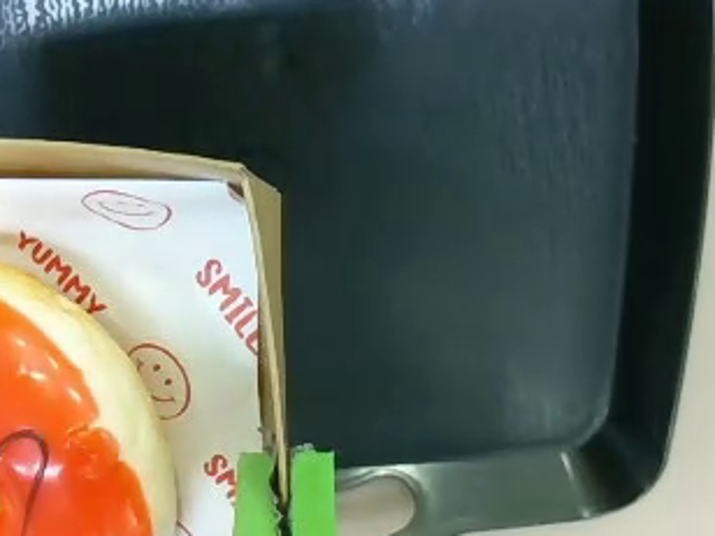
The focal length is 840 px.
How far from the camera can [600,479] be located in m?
0.34

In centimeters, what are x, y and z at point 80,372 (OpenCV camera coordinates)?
(-5.0, 1.9, 14.6)

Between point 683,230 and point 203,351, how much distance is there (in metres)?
0.20

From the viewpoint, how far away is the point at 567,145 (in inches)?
11.46

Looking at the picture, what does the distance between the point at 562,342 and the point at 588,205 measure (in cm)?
5.6

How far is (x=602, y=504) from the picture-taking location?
0.33m

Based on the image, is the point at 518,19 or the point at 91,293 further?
the point at 518,19

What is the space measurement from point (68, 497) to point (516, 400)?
8.57 inches

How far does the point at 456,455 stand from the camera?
0.34 m

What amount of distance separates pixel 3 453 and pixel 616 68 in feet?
0.76

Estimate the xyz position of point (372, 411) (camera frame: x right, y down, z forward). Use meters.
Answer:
(0.006, 0.057, 0.329)

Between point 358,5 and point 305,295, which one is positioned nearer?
point 358,5

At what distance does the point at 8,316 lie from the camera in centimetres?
14.5

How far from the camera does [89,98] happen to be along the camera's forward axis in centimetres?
27.1

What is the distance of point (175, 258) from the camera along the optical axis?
0.486 ft

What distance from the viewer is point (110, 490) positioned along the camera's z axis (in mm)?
151

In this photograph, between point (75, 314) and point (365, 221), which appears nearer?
point (75, 314)
